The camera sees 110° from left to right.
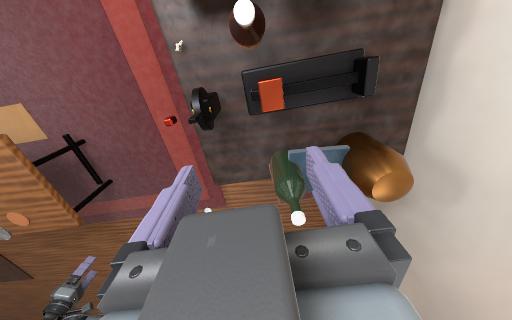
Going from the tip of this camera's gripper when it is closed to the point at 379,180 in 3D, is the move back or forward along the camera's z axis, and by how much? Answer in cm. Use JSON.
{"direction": "forward", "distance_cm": 28.6}

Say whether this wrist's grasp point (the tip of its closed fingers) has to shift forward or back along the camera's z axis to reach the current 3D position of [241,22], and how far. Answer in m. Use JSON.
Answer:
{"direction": "forward", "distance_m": 0.118}

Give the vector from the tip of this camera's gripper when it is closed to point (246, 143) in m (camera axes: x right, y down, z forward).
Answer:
(-0.029, -0.066, 0.466)

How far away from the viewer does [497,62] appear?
16.81 inches

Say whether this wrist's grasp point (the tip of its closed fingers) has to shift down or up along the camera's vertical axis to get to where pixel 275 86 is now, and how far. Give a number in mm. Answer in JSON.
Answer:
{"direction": "up", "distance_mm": 189}

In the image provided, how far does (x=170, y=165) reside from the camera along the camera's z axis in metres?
1.581

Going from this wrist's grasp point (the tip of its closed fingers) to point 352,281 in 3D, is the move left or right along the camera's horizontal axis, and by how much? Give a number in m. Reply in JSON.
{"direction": "right", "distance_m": 0.033}

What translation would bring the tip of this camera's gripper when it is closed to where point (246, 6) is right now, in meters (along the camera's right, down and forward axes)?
(-0.010, -0.236, 0.109)

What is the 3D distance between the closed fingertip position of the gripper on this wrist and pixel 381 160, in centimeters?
43.7

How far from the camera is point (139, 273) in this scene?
66 millimetres

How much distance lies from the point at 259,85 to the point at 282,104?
0.245 feet

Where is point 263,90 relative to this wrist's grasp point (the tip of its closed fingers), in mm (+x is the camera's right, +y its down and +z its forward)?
(23, -180, 288)

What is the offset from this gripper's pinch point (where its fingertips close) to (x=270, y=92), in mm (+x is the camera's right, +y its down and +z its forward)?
(40, -176, 291)

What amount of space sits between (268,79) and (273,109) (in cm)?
7.3

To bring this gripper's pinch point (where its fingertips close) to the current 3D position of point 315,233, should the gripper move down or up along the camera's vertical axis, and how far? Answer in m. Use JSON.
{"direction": "down", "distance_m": 0.019}

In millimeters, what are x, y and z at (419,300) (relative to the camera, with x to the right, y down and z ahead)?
(730, 628, 806)

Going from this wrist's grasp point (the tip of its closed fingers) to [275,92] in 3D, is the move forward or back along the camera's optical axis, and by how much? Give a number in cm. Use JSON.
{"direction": "forward", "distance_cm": 29.1}

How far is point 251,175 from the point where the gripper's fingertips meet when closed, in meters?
0.533

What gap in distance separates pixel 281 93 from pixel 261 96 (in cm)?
5.0

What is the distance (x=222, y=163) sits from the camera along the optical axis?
66.3 cm
